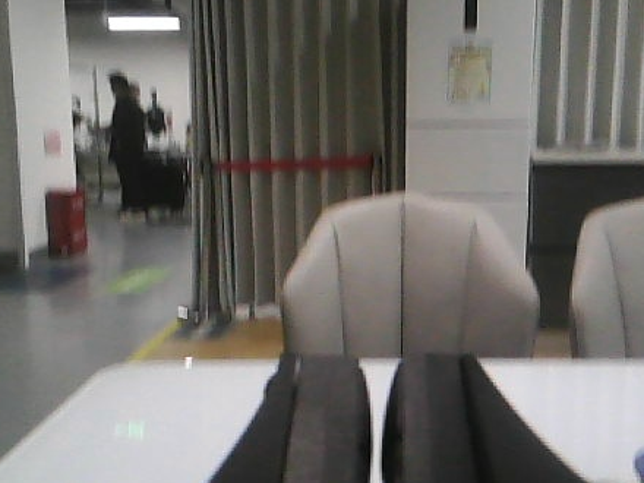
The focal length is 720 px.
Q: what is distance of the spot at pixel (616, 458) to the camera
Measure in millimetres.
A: Around 640 millimetres
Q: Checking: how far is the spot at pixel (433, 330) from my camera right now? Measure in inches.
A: Around 53.6 inches
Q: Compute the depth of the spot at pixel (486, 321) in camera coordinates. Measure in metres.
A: Around 1.307 metres
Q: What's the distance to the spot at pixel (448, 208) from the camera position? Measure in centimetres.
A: Around 139.5 centimetres
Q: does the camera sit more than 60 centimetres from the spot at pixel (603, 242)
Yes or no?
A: Yes
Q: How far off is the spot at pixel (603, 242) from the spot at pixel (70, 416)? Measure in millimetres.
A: Around 979 millimetres
